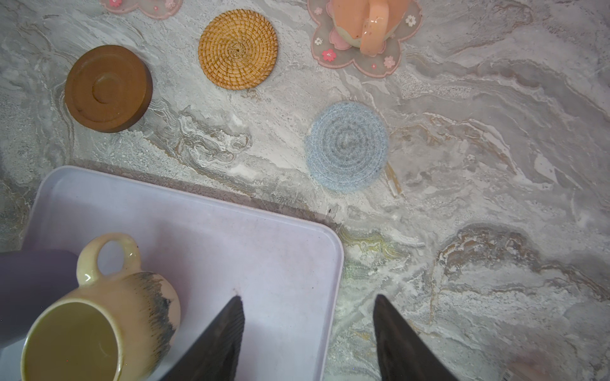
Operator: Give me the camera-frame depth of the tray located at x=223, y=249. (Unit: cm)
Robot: That's 26.2 centimetres.
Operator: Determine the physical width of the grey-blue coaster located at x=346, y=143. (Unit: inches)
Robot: roughly 4.0 inches
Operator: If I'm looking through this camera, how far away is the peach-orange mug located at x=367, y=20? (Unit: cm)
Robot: The camera is 20.8 centimetres from the peach-orange mug located at x=367, y=20.
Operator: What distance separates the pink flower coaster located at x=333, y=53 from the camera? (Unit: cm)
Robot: Depth: 28.6 centimetres.
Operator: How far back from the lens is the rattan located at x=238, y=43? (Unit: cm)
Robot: 28.8 centimetres or so.
